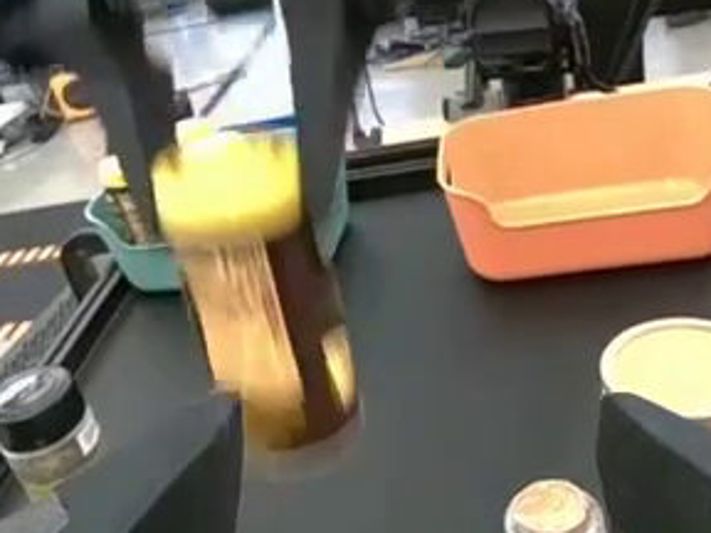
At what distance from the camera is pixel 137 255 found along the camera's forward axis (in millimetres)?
648

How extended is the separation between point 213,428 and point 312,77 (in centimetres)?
17.0

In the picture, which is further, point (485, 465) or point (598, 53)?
point (598, 53)

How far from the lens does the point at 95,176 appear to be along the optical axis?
3558 mm

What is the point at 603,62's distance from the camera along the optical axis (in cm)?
107.0

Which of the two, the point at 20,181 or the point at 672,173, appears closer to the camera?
the point at 672,173

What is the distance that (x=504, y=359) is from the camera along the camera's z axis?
504 mm

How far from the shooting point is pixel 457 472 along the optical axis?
42.7 cm

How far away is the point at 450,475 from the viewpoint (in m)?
0.426

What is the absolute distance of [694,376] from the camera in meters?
0.290

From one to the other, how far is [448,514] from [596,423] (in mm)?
101

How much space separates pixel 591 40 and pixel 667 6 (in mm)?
100

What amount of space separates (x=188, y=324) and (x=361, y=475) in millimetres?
237

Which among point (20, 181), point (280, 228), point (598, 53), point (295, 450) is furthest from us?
point (20, 181)

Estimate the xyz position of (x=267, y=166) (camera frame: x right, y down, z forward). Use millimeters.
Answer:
(-27, -31, 249)

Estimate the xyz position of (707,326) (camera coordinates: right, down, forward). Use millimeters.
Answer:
(137, 24, 310)

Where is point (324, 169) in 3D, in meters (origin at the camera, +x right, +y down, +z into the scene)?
(-0.010, -0.030, 0.252)

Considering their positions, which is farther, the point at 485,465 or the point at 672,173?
the point at 672,173

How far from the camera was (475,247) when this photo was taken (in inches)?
22.45

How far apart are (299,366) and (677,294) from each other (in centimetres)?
33.8

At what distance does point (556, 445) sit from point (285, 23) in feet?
0.904

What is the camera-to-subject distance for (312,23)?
23.9 centimetres

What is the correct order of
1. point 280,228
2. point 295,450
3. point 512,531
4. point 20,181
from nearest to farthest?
point 280,228, point 295,450, point 512,531, point 20,181
